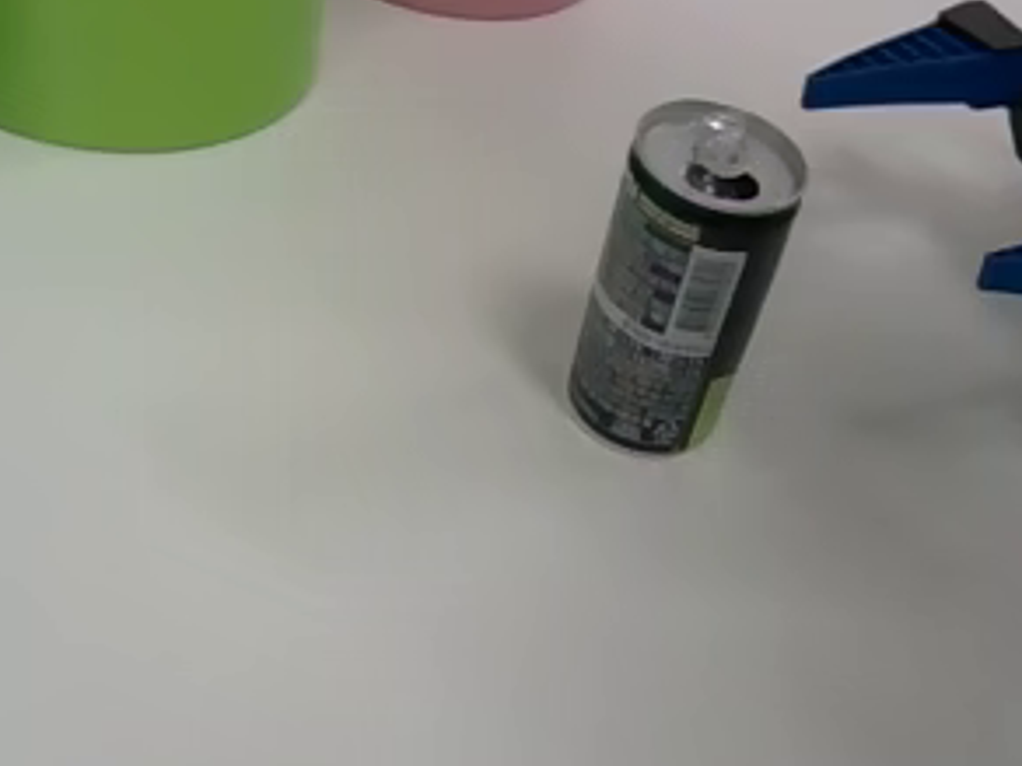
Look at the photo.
Judging by the image, how wide do you think the gripped can is? Approximately 1.9 in
i need the depth for the gripped can Approximately 15.3 in
What's the span of the gripped can along its longest direction? Approximately 4.3 in
